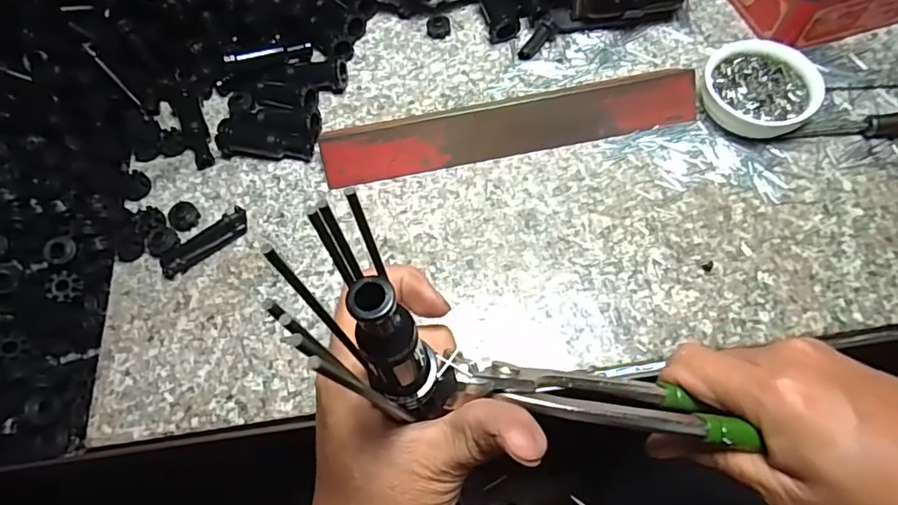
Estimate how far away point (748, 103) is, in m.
0.36
